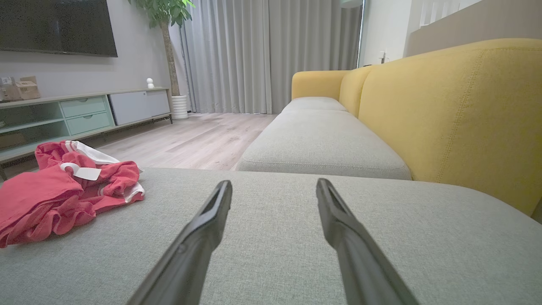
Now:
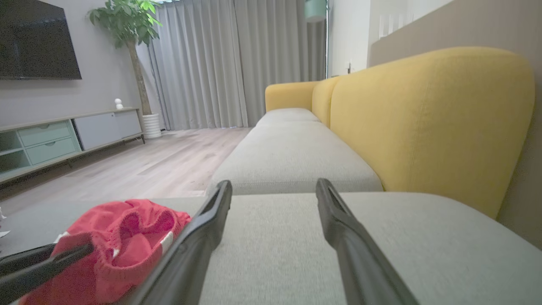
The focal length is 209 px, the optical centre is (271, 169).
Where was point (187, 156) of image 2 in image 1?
[212, 138]
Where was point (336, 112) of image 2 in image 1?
[366, 103]
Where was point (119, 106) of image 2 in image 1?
[150, 86]
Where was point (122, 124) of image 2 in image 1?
[152, 103]
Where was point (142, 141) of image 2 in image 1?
[170, 121]
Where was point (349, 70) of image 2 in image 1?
[382, 60]
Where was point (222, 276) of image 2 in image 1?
[264, 234]
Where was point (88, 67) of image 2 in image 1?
[124, 45]
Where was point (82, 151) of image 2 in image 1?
[115, 125]
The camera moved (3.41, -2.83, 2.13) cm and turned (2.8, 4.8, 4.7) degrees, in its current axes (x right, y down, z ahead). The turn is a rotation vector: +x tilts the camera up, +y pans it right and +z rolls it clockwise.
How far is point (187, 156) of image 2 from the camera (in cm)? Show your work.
Match in image 1: (212, 138)
Lens distortion: small
Without the rotation = (212, 138) rotated by (-2.8, -4.8, -4.7) degrees = (191, 153)
Parallax in x = 191 - 187 = 4 px, too small to triangulate
Depth by eye: about 219.2 cm
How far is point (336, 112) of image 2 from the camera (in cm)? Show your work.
Match in image 1: (366, 103)
Lens distortion: small
Without the rotation = (366, 103) rotated by (-2.8, -4.8, -4.7) degrees = (339, 110)
Parallax in x = 339 - 336 = 3 px, too small to triangulate
Depth by eye: about 136.4 cm
